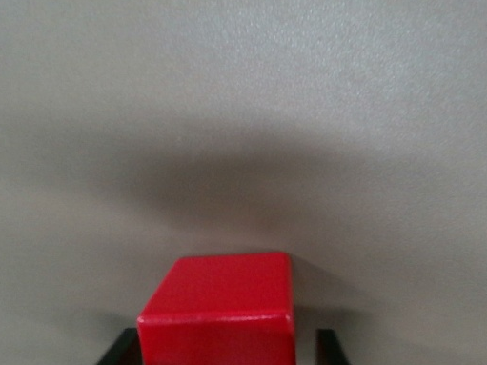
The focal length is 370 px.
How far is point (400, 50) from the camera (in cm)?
13.0
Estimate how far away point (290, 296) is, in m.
0.120
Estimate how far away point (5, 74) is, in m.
0.141
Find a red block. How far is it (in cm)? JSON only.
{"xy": [216, 324], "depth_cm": 11.0}
